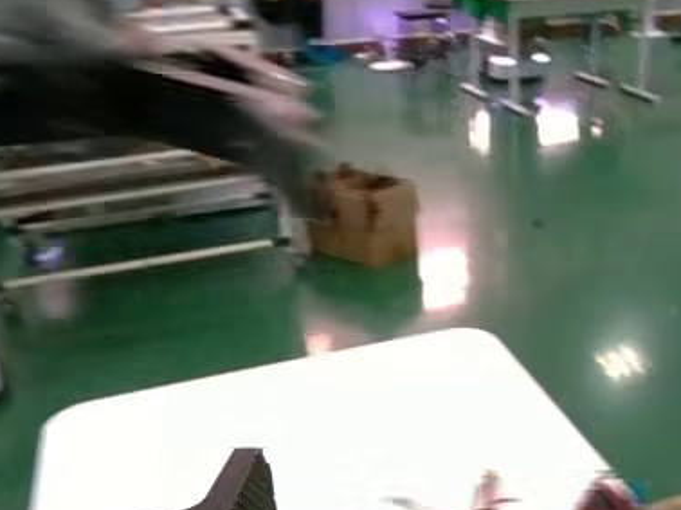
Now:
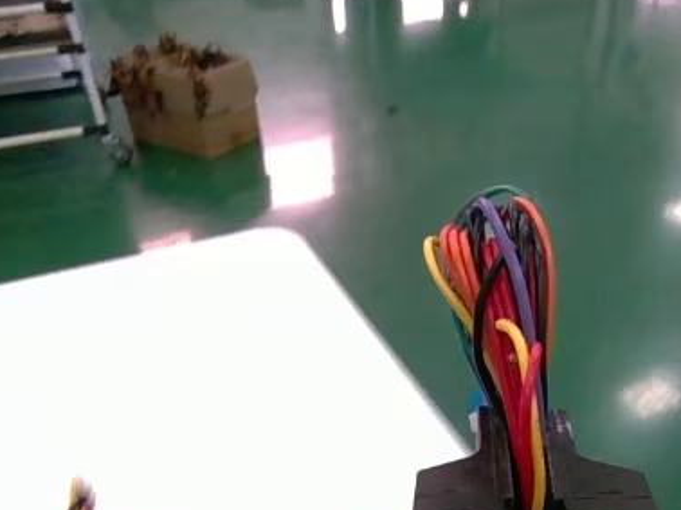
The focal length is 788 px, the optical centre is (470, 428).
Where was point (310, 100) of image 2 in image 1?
[455, 215]
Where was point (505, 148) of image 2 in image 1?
[641, 257]
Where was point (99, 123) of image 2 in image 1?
[284, 236]
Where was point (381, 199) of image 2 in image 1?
[526, 302]
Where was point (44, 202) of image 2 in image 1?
[235, 302]
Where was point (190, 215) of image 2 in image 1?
[356, 314]
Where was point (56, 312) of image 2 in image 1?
[306, 388]
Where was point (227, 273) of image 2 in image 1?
[435, 360]
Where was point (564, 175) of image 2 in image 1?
out of view
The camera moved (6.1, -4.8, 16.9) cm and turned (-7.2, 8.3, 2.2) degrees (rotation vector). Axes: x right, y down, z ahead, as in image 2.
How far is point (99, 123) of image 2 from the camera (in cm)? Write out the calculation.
Same point in image 1: (284, 236)
Lens distortion: small
Corrected for the turn = (284, 236) rotated by (7.2, -8.3, -2.2) degrees = (138, 125)
Parallax in x = 138 - 99 = 39 px
Pixels from centre = 138 - 470 = -332 px
Depth = (focal length × move right - pixels from centre × move ahead) / parallax = (788 × 6.1 - (-332) × 16.9) / 39 = (4806.8 - (-5610.8)) / 39 = 10417.6 / 39 = 267.1 cm
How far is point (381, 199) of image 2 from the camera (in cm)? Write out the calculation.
Same point in image 1: (526, 302)
Lens distortion: small
Corrected for the turn = (526, 302) rotated by (7.2, -8.3, -2.2) degrees = (405, 198)
Parallax in x = 405 - 381 = 24 px
Pixels from centre = 405 - 470 = -65 px
Depth = (focal length × move right - pixels from centre × move ahead) / parallax = (788 × 6.1 - (-65) × 16.9) / 24 = (4806.8 - (-1098.5)) / 24 = 5905.3 / 24 = 246.1 cm
